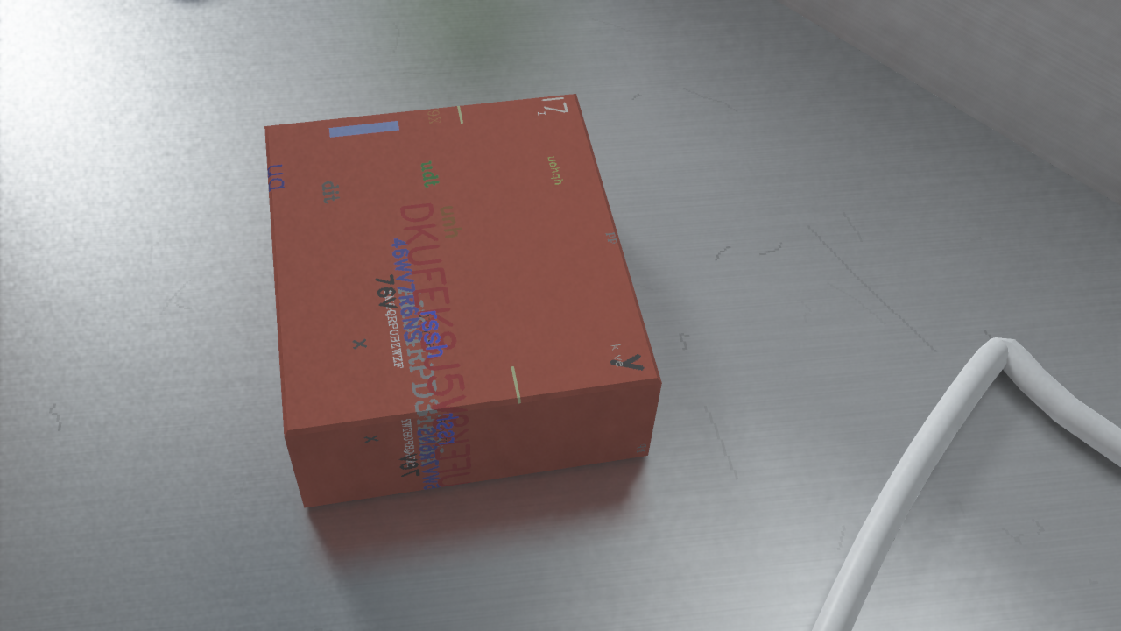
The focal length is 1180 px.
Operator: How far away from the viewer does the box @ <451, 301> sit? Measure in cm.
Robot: 23.4cm.
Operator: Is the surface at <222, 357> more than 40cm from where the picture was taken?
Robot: No.
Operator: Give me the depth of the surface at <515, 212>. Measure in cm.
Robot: 24.9cm.
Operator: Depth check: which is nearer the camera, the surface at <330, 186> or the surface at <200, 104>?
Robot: The surface at <330, 186>.
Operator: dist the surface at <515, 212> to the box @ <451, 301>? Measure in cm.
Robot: 2.7cm.
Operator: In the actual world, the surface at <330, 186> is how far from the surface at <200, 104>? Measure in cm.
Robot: 7.6cm.
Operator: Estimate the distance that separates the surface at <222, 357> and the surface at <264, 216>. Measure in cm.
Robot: 4.2cm.
